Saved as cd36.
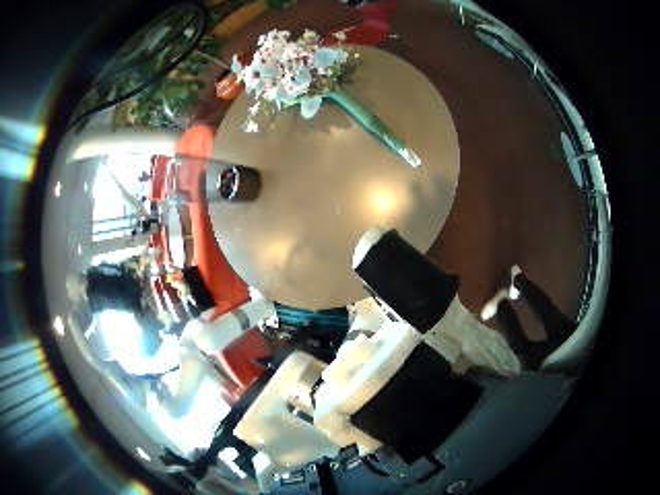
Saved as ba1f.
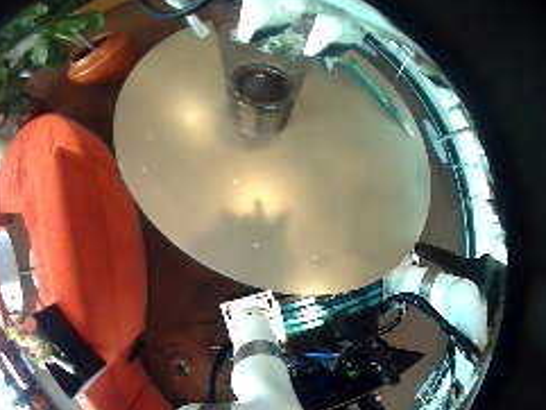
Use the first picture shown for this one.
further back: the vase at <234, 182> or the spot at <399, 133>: The vase at <234, 182>.
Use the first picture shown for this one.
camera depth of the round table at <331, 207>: 364 millimetres.
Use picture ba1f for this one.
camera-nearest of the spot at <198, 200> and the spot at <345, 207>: The spot at <198, 200>.
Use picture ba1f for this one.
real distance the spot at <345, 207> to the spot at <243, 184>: 208 millimetres.
